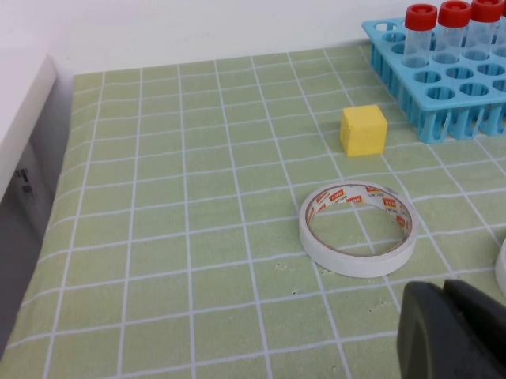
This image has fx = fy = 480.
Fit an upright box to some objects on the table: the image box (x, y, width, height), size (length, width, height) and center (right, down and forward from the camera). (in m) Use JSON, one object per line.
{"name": "white tape roll", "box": [299, 182, 120, 96], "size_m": [0.093, 0.092, 0.019], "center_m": [0.084, 0.032, 0.395]}

